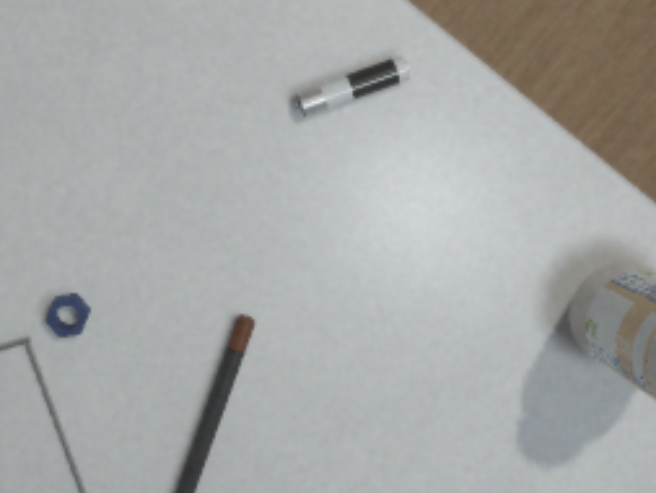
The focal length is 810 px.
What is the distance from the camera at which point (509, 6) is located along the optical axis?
109.4 centimetres

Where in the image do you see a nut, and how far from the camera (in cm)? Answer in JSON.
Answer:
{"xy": [58, 323], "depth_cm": 32.8}

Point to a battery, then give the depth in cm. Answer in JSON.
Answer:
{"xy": [353, 86], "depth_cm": 32.3}

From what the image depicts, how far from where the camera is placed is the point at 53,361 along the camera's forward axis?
33.6 cm

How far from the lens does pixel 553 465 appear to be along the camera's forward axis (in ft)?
1.252

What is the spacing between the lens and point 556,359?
0.371 meters

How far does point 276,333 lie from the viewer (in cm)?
34.9

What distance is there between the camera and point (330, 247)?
1.133ft

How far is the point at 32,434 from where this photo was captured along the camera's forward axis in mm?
341

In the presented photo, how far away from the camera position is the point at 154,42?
12.46 inches

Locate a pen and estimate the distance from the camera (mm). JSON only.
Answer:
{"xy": [213, 413], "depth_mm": 343}

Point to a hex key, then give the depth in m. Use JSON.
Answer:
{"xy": [47, 400], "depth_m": 0.336}
